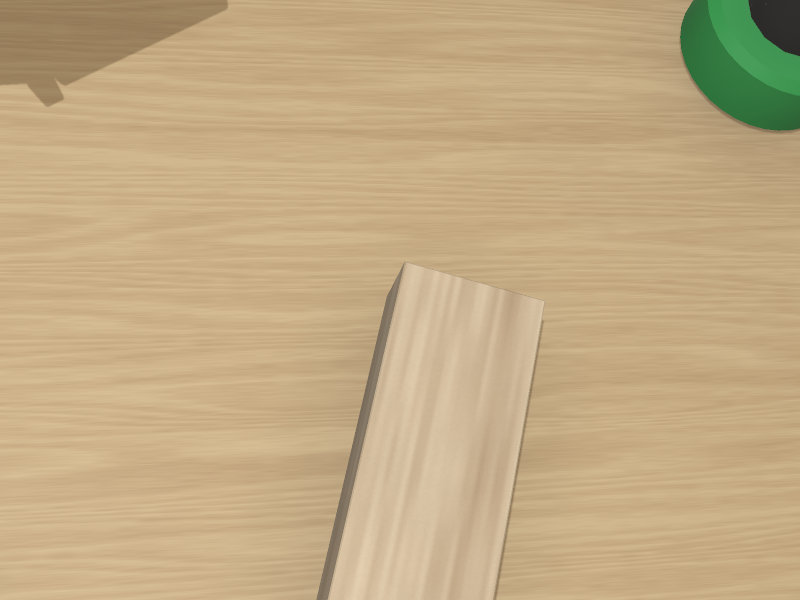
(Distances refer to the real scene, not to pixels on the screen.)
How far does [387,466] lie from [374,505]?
0.013 meters

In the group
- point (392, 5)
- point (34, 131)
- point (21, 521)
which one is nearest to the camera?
point (21, 521)

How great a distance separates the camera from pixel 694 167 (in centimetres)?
49.7

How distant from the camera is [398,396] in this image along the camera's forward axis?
0.398 metres

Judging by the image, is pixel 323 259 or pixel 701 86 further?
pixel 701 86

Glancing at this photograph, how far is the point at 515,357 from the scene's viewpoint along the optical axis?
412mm

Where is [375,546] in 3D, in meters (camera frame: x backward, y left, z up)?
(-0.378, 0.008, -0.077)

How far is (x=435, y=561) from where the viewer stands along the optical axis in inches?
14.97

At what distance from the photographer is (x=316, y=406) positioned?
42.6 centimetres

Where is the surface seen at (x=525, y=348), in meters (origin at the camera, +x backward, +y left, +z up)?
(-0.414, -0.043, -0.017)

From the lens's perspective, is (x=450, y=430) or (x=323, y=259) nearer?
(x=450, y=430)

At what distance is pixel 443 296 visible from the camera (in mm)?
415

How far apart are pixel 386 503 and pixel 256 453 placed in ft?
0.185

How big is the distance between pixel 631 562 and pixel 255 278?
6.63 inches

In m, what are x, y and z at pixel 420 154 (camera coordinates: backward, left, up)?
(-0.473, -0.008, 0.057)

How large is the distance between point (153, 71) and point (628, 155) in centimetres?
19.2

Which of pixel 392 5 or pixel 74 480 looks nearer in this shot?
pixel 74 480

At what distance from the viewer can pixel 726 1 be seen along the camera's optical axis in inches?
19.21

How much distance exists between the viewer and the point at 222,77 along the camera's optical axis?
1.535 ft

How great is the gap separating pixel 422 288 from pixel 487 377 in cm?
3.8

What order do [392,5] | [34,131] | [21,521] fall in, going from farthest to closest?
1. [392,5]
2. [34,131]
3. [21,521]

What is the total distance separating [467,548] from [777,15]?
245 millimetres

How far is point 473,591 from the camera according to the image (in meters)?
0.379
